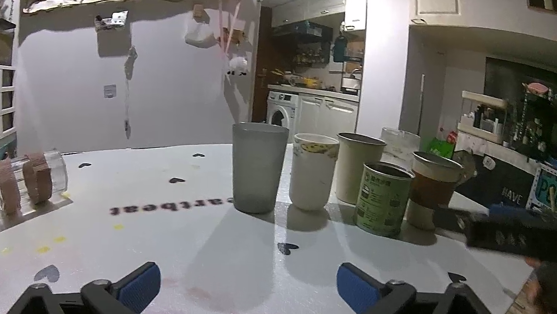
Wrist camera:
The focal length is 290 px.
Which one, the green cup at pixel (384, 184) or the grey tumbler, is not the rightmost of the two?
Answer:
the grey tumbler
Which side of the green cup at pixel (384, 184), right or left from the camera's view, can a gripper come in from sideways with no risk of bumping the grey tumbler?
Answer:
right
